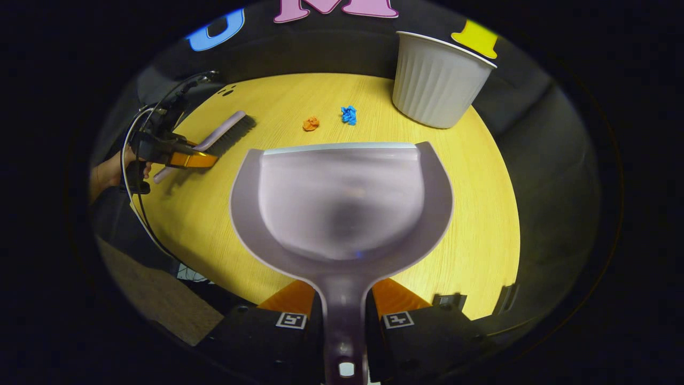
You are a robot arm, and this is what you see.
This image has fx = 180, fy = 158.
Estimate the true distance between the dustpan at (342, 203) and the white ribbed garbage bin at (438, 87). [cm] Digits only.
30.3
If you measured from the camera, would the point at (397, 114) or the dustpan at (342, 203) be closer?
dustpan at (342, 203)
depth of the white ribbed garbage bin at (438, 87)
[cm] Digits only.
21.8
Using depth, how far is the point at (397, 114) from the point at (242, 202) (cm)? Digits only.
38.7
